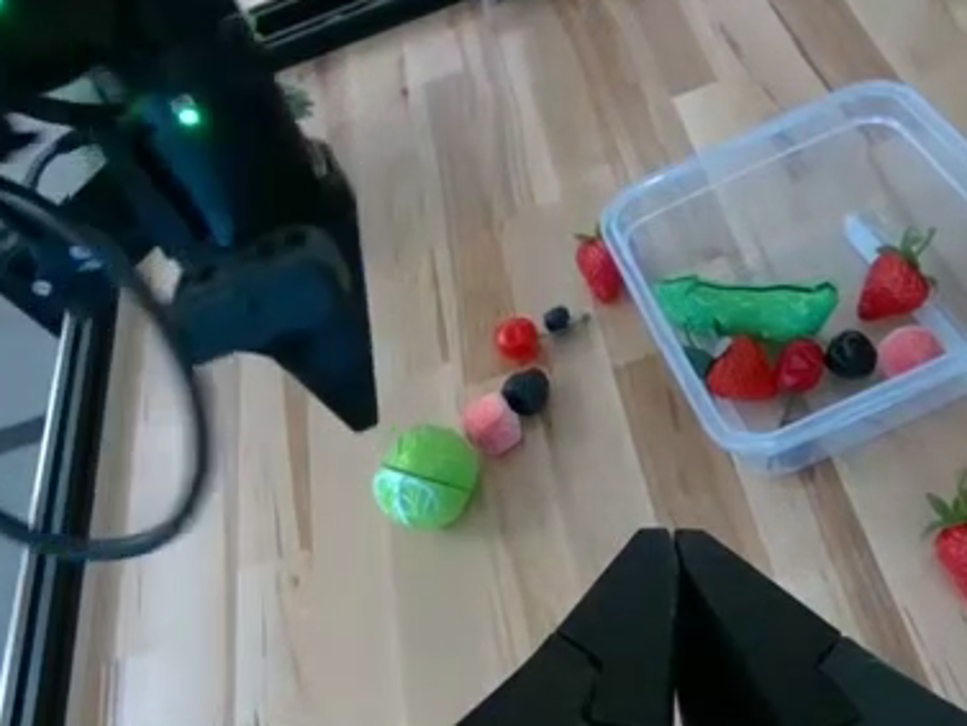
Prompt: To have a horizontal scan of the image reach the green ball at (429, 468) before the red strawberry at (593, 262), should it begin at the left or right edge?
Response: left

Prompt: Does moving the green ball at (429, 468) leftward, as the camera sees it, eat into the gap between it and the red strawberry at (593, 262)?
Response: no

